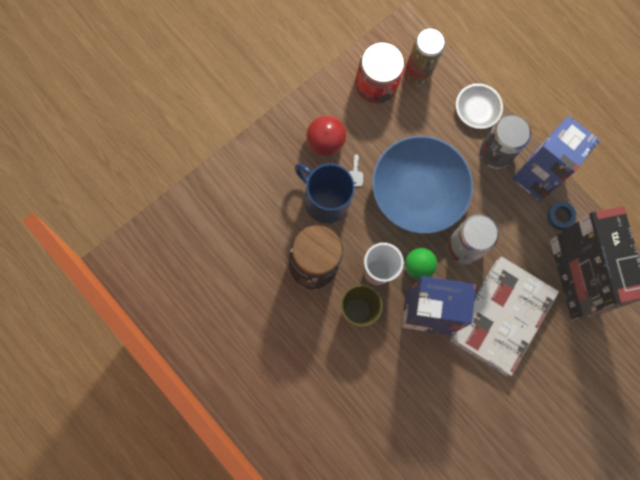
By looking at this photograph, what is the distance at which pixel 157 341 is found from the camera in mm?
1576

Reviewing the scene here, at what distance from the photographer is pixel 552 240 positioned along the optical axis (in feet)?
5.396

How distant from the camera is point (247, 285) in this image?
63.26 inches

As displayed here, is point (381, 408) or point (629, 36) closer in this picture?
point (381, 408)

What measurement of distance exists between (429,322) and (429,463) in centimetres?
25.9

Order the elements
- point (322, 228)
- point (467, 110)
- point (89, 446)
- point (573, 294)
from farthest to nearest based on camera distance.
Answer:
point (89, 446) → point (467, 110) → point (573, 294) → point (322, 228)

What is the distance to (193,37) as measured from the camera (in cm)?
269.4

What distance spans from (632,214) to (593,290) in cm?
125.7

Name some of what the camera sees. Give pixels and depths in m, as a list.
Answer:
- jar [315,257]: 1.478 m
- cup [382,263]: 1.626 m

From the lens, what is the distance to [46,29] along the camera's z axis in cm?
267.2

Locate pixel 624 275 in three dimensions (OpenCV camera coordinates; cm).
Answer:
(48.5, 5.7, 142.8)

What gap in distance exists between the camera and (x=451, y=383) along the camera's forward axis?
1.591 m

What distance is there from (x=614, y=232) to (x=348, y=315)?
47.5 centimetres

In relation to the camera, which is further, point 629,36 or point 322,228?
point 629,36

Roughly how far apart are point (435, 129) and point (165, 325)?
0.618 m

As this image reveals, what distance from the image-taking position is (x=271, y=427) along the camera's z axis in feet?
5.106

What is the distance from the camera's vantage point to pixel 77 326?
2490 mm

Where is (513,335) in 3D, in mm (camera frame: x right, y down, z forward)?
(343, 169, 1586)
